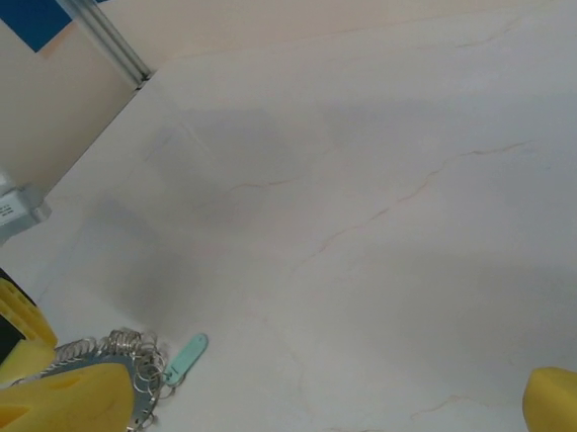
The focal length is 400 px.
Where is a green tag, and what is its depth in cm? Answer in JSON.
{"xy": [185, 359], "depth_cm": 34.2}
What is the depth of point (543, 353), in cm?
24.1
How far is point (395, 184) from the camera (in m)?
0.364
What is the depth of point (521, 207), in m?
0.301
